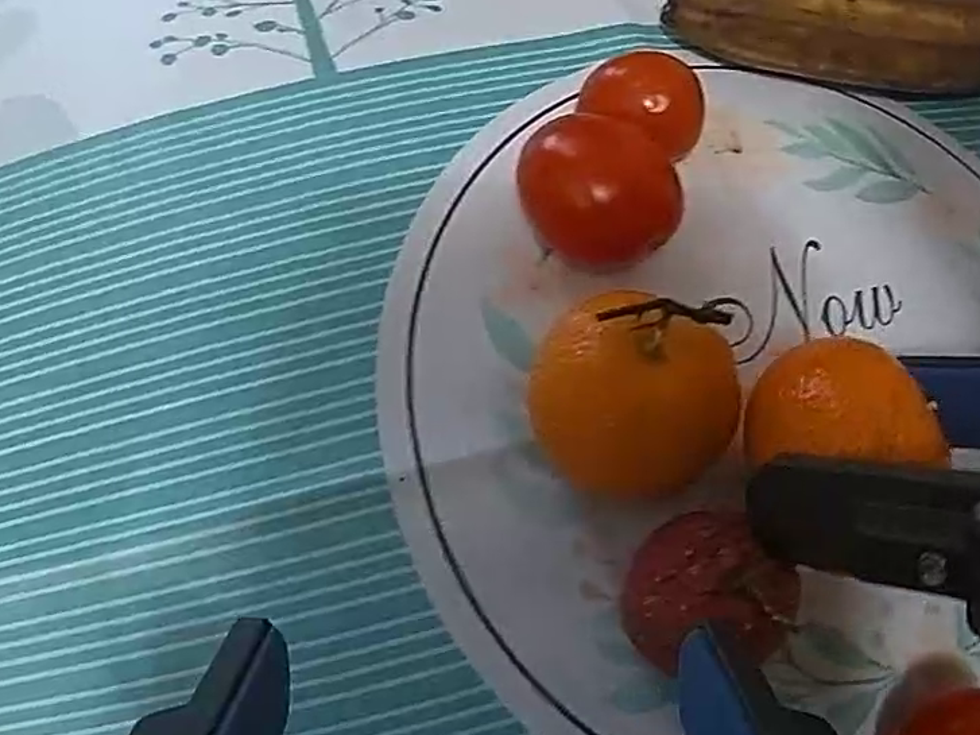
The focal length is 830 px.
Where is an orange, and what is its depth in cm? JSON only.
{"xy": [630, 399], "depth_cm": 14.1}
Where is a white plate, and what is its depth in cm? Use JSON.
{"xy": [832, 211], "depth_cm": 19.7}
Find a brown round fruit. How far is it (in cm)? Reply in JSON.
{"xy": [697, 571], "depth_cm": 13.7}
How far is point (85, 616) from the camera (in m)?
0.152
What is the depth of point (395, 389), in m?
0.172
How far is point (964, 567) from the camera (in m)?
0.097
